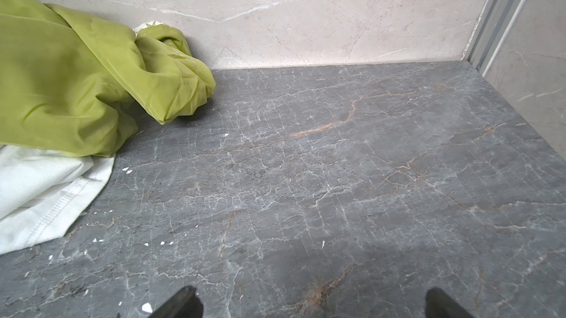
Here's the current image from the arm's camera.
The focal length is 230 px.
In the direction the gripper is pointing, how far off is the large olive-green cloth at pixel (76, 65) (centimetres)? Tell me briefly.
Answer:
Around 19.2 cm to go.
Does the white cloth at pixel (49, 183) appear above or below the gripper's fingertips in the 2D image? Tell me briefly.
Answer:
The white cloth at pixel (49, 183) appears above the gripper's fingertips in the 2D image.
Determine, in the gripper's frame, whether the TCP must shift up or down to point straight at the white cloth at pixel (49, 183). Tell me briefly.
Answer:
The gripper should go down.
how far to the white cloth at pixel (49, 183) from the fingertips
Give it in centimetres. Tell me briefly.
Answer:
Approximately 26.8 cm.
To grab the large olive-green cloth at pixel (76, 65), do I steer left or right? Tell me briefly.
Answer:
The answer is left.
